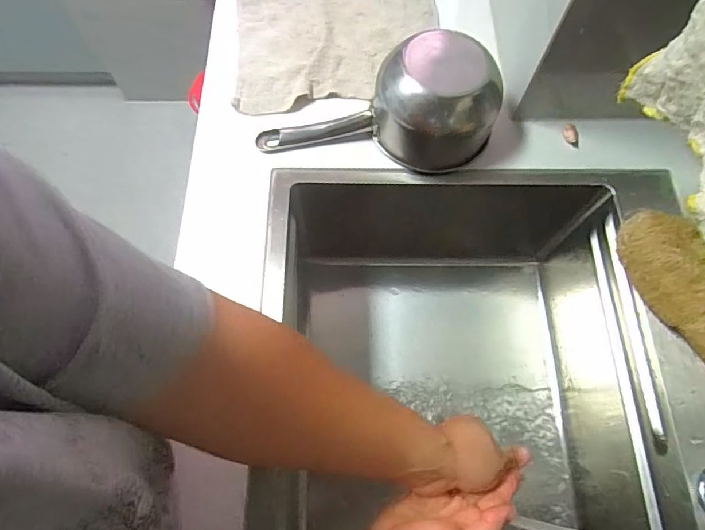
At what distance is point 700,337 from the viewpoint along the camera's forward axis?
42.1 centimetres

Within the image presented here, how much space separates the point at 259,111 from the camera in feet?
1.780

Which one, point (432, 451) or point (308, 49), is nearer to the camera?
point (432, 451)

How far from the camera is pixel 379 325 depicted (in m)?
0.776

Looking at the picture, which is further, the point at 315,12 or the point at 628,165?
the point at 315,12

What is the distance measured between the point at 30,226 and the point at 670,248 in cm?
48.2

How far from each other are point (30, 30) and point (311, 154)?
1.325 m

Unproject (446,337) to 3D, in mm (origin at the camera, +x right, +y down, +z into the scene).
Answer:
(149, 115, 733)

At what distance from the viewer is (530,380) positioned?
656 mm

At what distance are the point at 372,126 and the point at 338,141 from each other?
0.138ft

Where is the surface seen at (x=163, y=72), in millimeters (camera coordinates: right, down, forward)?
(-598, -608, 1444)

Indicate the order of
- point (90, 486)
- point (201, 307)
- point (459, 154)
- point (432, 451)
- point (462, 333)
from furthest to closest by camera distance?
point (462, 333) → point (459, 154) → point (432, 451) → point (201, 307) → point (90, 486)

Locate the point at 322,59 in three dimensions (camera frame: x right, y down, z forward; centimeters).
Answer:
(-3.8, -25.5, 57.0)

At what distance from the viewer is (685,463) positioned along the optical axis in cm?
42.0

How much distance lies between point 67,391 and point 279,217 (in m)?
0.324

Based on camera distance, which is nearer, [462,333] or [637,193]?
[637,193]

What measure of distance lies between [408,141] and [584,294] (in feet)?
1.131

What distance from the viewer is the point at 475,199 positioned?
0.543 metres

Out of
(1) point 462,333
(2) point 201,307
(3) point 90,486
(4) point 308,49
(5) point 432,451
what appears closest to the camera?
(3) point 90,486

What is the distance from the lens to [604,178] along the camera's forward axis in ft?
1.720

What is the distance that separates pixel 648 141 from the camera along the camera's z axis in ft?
1.776

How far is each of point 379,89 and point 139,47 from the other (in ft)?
3.895

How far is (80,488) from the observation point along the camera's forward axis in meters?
0.177
